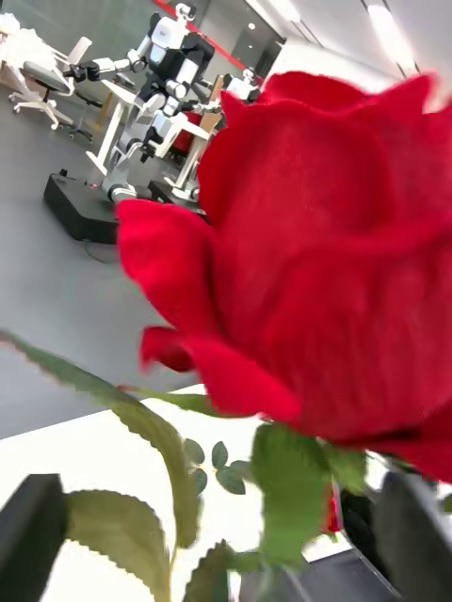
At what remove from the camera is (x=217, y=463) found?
594 millimetres

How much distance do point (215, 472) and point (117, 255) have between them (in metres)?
2.28

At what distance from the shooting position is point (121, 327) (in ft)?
6.69

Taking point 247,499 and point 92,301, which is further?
point 92,301

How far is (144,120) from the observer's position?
2415 mm

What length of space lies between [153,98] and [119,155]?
0.49 meters

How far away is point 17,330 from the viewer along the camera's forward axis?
164.9cm

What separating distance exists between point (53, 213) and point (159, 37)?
1.34 metres

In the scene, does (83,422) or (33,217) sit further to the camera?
(33,217)

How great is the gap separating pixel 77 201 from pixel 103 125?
2.72 m

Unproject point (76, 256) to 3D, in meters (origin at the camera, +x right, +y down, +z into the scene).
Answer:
(-0.945, -0.290, 2.363)

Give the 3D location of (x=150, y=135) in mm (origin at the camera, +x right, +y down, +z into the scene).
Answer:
(-482, -1082, 2398)

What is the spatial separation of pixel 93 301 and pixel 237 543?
1.79 m

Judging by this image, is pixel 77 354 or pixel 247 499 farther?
pixel 77 354

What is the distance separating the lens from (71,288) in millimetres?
2087

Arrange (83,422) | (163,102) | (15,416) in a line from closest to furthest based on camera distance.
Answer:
(83,422) < (15,416) < (163,102)

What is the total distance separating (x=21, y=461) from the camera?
0.45m

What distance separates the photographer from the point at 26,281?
6.356 ft

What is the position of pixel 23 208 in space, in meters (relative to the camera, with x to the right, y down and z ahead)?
(-1.368, -0.635, 2.496)

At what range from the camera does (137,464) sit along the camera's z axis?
526mm

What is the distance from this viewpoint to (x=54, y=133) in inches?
162.80

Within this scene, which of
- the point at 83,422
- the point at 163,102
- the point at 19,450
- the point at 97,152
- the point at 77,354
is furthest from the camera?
the point at 97,152

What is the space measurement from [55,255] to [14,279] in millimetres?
397
